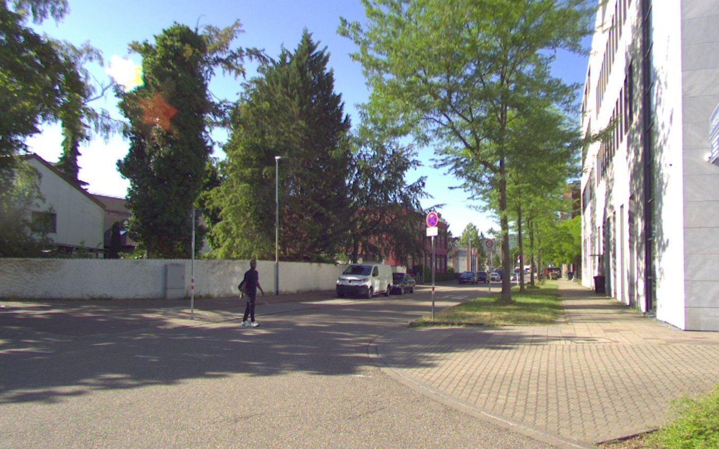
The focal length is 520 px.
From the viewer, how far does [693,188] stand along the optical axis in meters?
11.9

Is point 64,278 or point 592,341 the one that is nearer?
point 592,341

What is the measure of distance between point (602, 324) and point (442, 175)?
780 inches

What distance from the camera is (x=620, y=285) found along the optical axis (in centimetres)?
2396

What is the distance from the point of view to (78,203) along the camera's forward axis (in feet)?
122

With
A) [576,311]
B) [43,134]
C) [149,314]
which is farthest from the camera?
[576,311]

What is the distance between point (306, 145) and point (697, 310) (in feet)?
79.7

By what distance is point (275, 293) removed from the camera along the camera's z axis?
2737cm

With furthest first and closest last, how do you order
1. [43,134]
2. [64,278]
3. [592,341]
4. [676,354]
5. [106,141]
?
1. [106,141]
2. [64,278]
3. [43,134]
4. [592,341]
5. [676,354]

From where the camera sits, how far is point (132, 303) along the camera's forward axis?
2050 cm

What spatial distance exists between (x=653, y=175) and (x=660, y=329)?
21.8ft

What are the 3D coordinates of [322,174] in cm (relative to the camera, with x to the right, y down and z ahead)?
(-224, -291, 3154)

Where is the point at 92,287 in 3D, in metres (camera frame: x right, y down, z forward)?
(-10.43, 2.40, 20.60)

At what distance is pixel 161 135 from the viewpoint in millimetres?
22501

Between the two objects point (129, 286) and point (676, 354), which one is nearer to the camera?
point (676, 354)

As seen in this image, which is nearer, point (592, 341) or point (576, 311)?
point (592, 341)

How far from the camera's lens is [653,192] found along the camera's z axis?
1711 cm

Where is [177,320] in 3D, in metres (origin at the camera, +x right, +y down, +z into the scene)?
(-5.36, 2.76, 15.46)

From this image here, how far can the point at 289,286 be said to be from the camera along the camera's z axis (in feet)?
94.4

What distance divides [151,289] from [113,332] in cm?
896

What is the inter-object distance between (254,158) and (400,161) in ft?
43.0

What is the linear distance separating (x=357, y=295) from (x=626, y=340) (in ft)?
60.8

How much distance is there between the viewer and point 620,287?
24.2 m
